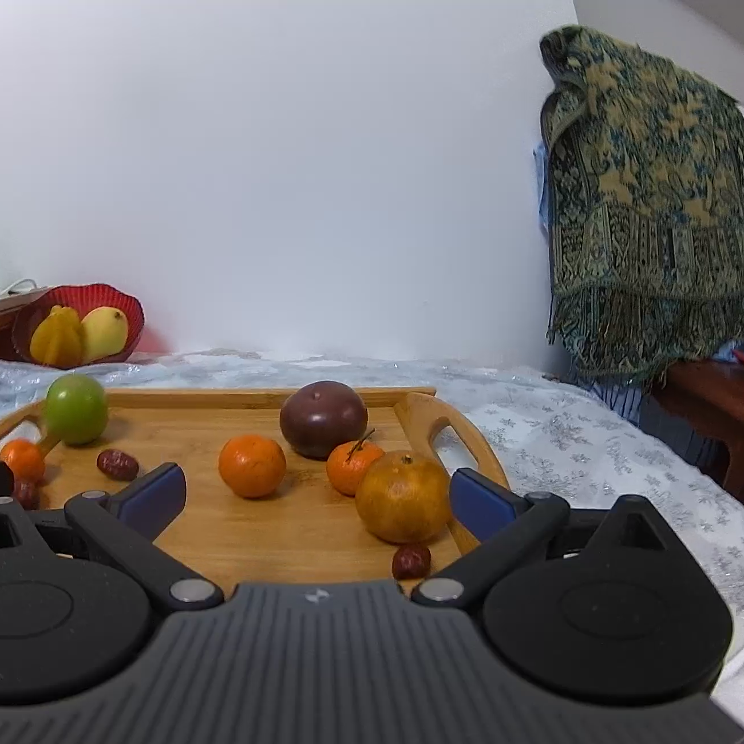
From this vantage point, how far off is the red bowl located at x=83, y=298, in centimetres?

63.8 cm

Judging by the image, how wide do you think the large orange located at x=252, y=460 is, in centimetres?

4.2 cm

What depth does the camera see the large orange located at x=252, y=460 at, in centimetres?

24.6 cm

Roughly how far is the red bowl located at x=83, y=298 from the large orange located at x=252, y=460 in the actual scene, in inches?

22.0 in

